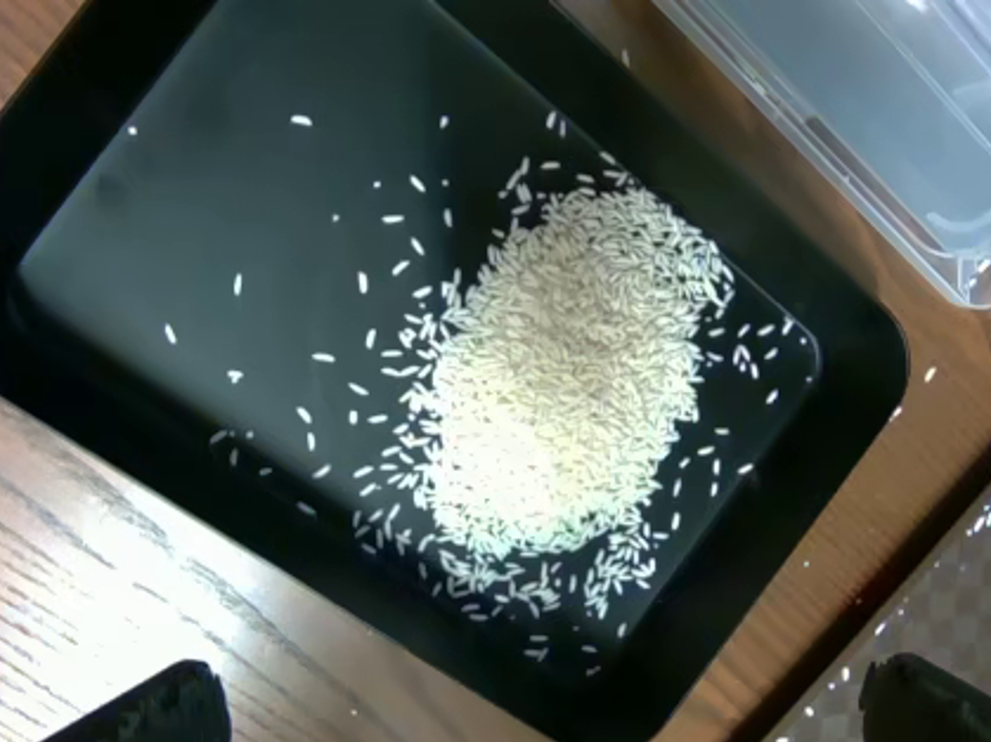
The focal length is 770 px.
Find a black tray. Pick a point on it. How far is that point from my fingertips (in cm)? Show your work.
Where the fingertips would meet: pixel (532, 699), depth: about 9.5 cm
Black tray: pixel (143, 187), depth: about 24.6 cm
Forward = object depth - fingertip depth = 24.6 - 9.5 = 15.1 cm
Right of the fingertips: about -12.7 cm
Down from the fingertips: about -11.1 cm
Distance = sqrt(forward^2 + right^2 + down^2) = sqrt(15.1^2 + (-12.7)^2 + (-11.1)^2) = 22.6 cm
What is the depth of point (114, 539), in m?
0.262
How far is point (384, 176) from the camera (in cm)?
26.1
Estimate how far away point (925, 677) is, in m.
0.081
